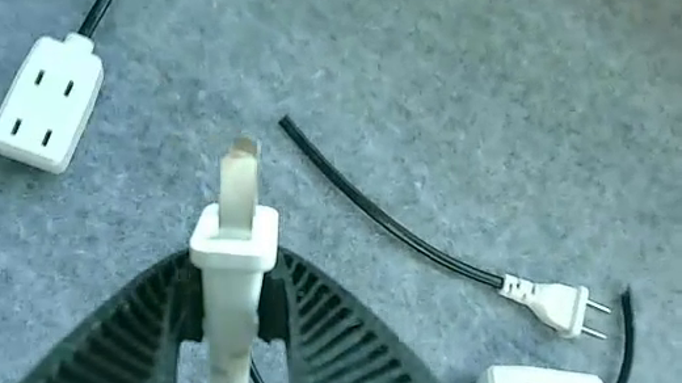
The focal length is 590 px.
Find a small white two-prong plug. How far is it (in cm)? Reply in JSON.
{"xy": [560, 304], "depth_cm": 26.7}
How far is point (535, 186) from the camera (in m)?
0.296
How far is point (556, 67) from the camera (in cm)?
32.1
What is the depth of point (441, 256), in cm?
27.0
